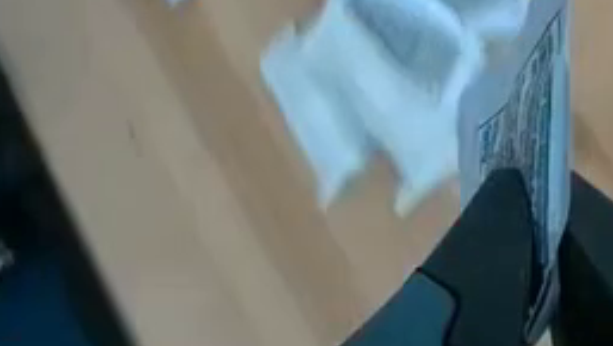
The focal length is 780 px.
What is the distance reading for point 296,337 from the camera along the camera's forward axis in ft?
0.883

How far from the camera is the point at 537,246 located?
3.45 inches

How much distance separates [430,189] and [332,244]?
4.0 cm

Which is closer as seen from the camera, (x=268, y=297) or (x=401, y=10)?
(x=401, y=10)

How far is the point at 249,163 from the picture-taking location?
27.2cm

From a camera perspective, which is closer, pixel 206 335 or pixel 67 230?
pixel 206 335

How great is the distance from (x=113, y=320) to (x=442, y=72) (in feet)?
0.531

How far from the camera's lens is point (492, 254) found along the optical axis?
3.08 inches

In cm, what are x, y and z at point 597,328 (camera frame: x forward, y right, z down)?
(7.6, 2.9, 1.6)

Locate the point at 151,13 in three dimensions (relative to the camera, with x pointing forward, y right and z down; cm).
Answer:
(28.9, -5.3, -5.7)

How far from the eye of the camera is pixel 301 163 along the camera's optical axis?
261 mm

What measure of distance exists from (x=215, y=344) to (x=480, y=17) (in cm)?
14.7

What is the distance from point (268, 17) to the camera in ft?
0.859

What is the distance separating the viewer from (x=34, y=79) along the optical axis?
0.325 metres

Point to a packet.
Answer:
(528, 120)

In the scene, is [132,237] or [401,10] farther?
[132,237]

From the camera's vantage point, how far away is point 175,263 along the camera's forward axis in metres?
0.295

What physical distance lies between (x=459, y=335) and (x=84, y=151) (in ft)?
0.877
